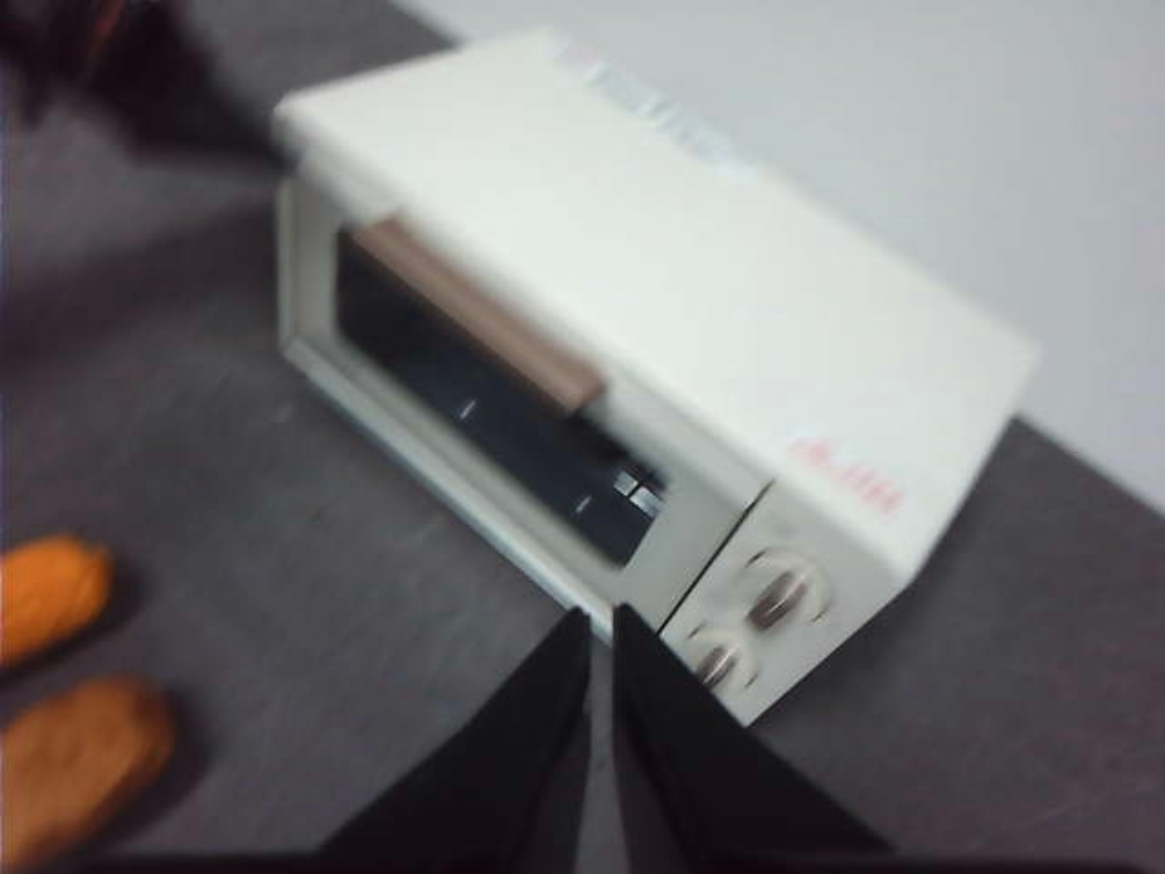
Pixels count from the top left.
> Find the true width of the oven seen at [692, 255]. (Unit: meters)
0.352 m
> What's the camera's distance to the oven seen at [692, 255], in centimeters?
40.8 cm
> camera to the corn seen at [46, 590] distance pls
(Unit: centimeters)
37.9 cm
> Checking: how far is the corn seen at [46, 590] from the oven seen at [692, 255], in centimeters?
34.2 cm
